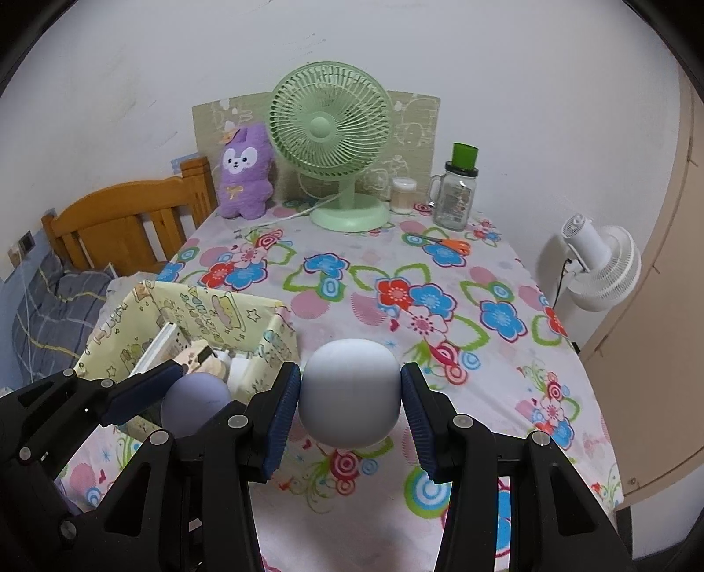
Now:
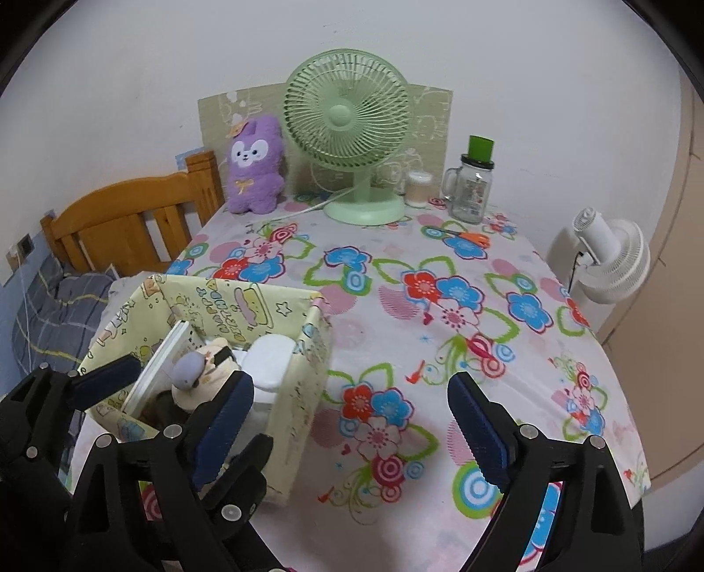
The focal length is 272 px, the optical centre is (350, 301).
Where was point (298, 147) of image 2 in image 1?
[284, 156]
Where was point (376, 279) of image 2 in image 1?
[351, 286]
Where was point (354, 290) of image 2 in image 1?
[329, 296]
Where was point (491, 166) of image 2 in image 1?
[475, 174]
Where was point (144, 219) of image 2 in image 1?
[141, 220]
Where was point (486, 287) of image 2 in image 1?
[460, 294]
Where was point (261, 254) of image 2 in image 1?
[247, 259]
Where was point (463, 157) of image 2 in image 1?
[447, 165]
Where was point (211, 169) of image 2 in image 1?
[205, 174]
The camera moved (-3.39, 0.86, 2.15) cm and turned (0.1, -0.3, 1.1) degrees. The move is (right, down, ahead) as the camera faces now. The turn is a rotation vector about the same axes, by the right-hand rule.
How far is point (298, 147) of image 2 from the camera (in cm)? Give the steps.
Same point in image 1: (284, 156)
Lens distortion: too large to triangulate
Estimated depth ≈ 40.7 cm
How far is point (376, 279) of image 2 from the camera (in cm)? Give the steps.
Same point in image 1: (351, 286)
Lens distortion: small
Without the rotation = (351, 286) rotated by (-0.1, 0.3, -1.1) degrees = (352, 286)
Shift in x = 352 - 376 = -24 px
Pixels from centre = 352 - 350 = 2 px
Depth = (focal length * move right - pixels from centre * move ahead) / shift = (272 * (-3.39) - 2 * 2.15) / (-24) = (-922.08 - 4.3) / (-24) = -926.38 / (-24) = 38.6 cm
